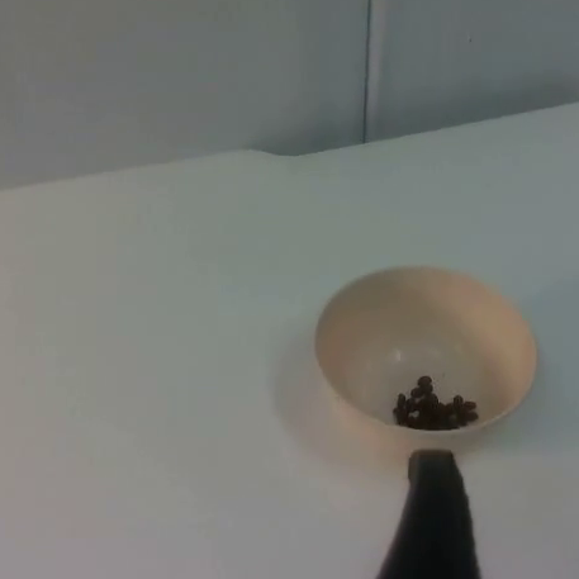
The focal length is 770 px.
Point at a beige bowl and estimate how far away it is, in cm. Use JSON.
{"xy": [397, 326], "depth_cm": 56.5}
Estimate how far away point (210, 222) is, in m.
0.689
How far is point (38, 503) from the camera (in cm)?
48.4
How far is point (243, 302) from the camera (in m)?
0.617
